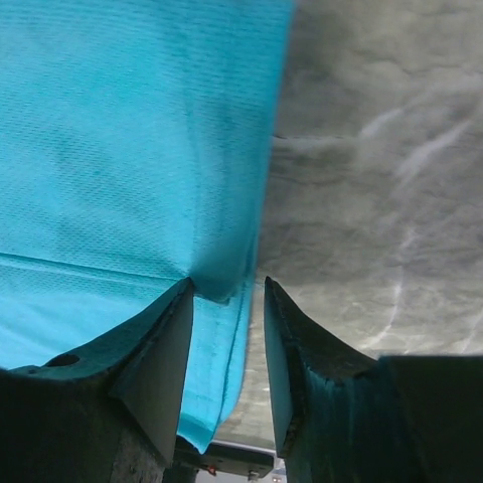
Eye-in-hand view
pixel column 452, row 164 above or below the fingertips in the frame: above
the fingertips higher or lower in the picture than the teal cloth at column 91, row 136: lower
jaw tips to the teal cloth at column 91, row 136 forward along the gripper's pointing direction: 0.6 inches
